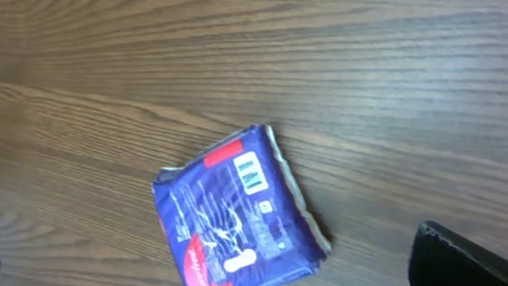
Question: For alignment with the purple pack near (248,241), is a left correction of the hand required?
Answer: No.

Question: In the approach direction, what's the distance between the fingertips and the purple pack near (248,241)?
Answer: About 7.8 in along the axis.

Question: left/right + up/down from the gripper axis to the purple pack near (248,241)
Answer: The gripper should go 1.5 in right and 7.6 in down.

